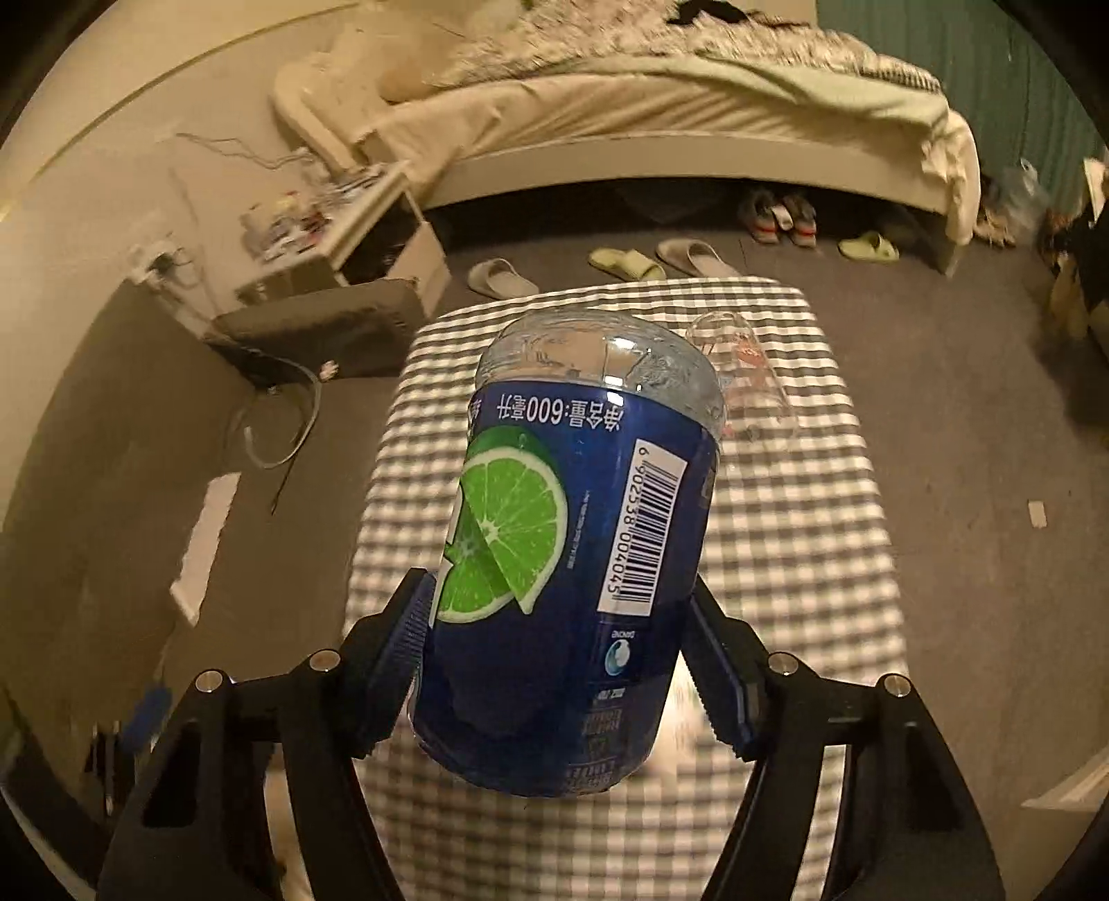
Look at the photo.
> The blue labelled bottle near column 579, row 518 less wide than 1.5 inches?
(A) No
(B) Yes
A
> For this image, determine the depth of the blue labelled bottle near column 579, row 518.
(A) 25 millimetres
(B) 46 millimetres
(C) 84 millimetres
C
